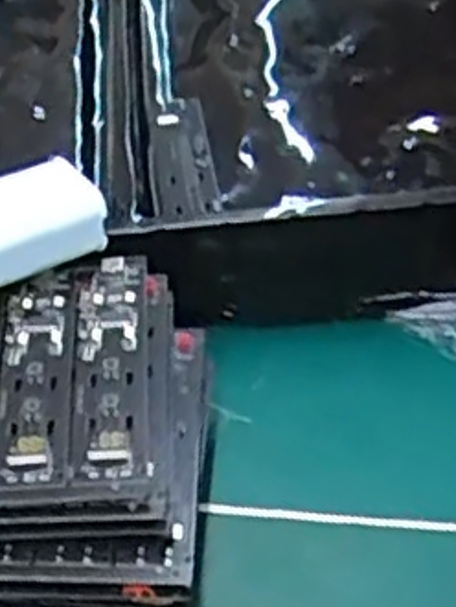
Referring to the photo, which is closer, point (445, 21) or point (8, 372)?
point (8, 372)

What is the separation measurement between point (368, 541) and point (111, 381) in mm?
108

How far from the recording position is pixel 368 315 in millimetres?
450

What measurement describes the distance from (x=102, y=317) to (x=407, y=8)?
259mm

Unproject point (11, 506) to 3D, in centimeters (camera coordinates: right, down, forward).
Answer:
(-6.6, 6.2, 32.4)

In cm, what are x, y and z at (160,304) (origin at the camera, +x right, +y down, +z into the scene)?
(-2.4, 0.0, 38.3)

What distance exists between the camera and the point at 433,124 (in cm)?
47.7

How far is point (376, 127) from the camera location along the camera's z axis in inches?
18.59

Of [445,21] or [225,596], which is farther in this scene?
[445,21]

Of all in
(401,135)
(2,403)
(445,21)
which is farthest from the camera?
(445,21)

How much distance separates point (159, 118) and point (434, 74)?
0.13 meters

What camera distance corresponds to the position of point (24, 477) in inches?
12.84

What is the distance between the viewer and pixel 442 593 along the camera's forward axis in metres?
0.37

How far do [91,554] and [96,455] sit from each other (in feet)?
0.11

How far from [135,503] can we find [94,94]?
22.8cm

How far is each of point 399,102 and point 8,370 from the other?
0.23m

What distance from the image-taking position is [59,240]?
14.59 inches

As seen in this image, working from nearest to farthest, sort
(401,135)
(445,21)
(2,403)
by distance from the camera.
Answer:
1. (2,403)
2. (401,135)
3. (445,21)

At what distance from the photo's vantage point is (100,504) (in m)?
0.33

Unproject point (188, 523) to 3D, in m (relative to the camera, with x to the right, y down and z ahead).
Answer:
(-0.013, 0.069, 0.339)

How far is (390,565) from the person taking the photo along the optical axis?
373 mm

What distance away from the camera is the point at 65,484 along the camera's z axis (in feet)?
1.06
